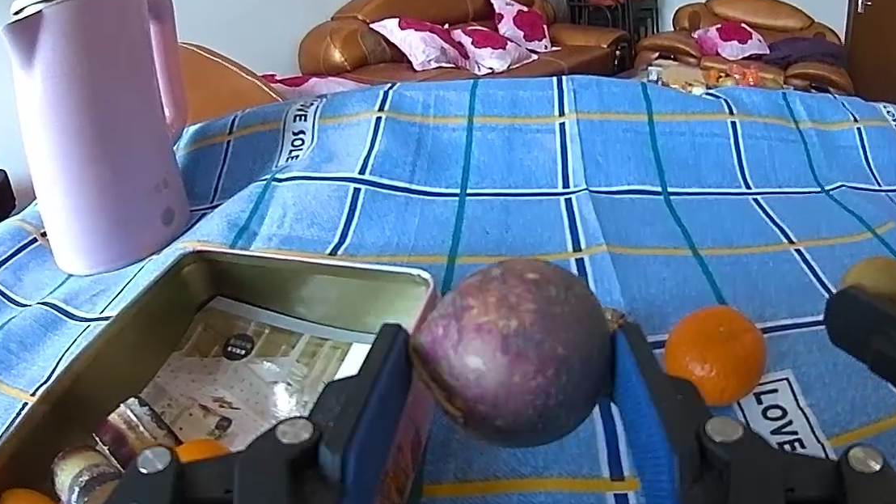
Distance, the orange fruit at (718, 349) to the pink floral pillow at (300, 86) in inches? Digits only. 56.6
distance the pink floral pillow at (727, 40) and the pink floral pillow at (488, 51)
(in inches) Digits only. 67.0
